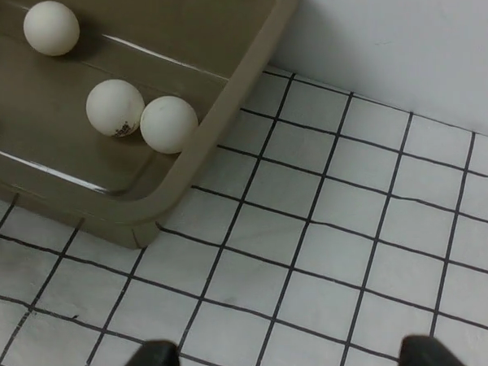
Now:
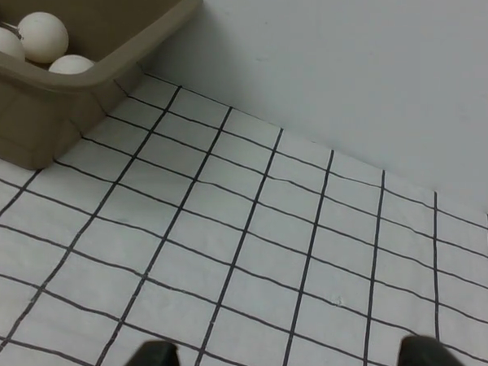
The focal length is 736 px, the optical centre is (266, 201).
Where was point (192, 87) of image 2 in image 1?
[305, 75]
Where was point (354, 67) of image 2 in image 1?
out of view
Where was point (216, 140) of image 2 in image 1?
[333, 152]
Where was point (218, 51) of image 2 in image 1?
[327, 39]
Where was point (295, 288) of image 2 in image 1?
hidden
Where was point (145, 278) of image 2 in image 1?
out of view
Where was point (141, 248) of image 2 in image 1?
[250, 337]
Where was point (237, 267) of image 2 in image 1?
[352, 344]
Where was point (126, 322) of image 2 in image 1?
out of view
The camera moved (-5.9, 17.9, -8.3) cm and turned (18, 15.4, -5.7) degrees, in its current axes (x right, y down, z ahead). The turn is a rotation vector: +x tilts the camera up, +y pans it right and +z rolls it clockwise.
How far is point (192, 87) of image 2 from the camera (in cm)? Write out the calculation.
Same point in image 1: (305, 75)
Lens distortion: small
Corrected for the turn = (305, 75) rotated by (-18, -15.4, 5.7) degrees = (104, 303)
Parallax in y = 303 - 87 = 216 px
Pixels from centre = 303 - 201 = 102 px
Depth = (focal length * move down - pixels from centre * move ahead) / parallax = (736 * 17.9 - 102 * (-8.3)) / 216 = (13174.4 - (-846.6)) / 216 = 14021 / 216 = 64.9 cm
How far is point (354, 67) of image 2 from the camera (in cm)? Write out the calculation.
Same point in image 1: out of view, so can't triangulate
Depth by eye ~ 60.5 cm
